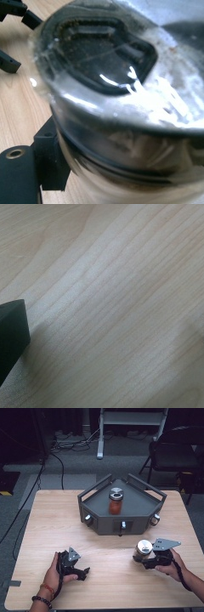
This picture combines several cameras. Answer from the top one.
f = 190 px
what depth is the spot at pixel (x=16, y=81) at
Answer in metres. 0.254 m.
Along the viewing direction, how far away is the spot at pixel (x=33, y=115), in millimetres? 217 mm.
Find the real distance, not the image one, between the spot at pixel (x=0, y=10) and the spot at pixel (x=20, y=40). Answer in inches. 2.0 in.
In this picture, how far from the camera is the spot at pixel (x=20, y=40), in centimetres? 31.0 cm.
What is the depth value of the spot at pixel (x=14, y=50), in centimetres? 29.2 cm.
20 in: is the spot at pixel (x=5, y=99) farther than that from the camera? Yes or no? No.
